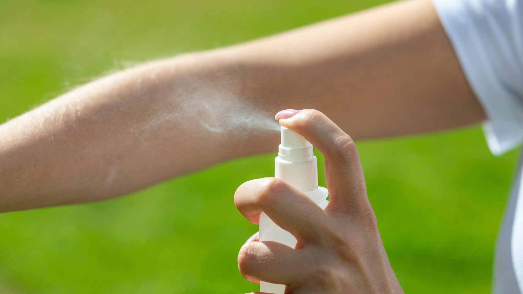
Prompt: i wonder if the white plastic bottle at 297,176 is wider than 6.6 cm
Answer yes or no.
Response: no

